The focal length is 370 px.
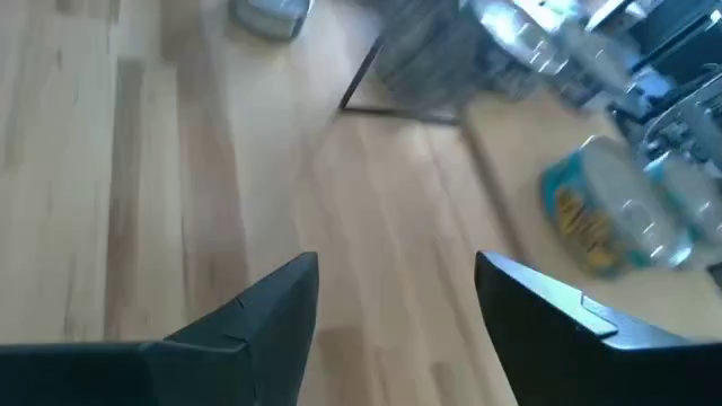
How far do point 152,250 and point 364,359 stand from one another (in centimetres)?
17.2

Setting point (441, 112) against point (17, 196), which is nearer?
point (17, 196)

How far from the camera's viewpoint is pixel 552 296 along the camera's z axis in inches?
2.94

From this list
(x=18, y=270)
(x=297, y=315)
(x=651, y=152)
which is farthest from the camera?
(x=651, y=152)

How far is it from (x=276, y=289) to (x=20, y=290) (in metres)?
0.224

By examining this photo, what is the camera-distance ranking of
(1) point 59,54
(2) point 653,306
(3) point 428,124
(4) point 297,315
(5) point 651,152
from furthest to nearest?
1. (5) point 651,152
2. (3) point 428,124
3. (1) point 59,54
4. (2) point 653,306
5. (4) point 297,315

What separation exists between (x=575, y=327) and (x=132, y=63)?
368 mm

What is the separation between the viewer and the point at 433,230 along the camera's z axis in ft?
1.244

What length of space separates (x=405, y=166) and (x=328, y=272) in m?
0.159

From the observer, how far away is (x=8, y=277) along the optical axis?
0.208 meters

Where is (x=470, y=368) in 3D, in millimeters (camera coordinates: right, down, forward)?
(90, 145, 321)

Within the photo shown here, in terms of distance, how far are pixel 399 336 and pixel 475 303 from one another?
96 millimetres

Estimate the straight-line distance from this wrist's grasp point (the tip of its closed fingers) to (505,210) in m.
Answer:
0.126

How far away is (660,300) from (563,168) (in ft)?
0.377

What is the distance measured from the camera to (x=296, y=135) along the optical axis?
1.160 feet

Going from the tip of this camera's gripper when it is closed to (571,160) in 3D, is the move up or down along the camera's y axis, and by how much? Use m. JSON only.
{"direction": "up", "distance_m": 0.045}

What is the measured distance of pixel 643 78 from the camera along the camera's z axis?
3238 mm

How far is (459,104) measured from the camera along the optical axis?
24.4 centimetres

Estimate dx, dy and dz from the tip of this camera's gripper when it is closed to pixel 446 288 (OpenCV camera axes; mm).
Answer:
(64, 62, 242)

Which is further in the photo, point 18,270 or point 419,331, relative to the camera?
point 419,331

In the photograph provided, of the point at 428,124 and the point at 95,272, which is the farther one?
the point at 428,124

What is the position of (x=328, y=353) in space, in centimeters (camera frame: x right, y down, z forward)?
(-2.9, 11.1, 27.1)

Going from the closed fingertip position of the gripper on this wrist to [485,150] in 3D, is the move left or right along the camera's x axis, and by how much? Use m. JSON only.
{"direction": "right", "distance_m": 0.062}

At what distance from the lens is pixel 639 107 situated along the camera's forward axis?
9.974ft

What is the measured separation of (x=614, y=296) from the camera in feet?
0.718

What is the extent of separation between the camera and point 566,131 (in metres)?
0.291

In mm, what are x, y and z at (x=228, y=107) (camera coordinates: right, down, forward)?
(-128, -88, 333)
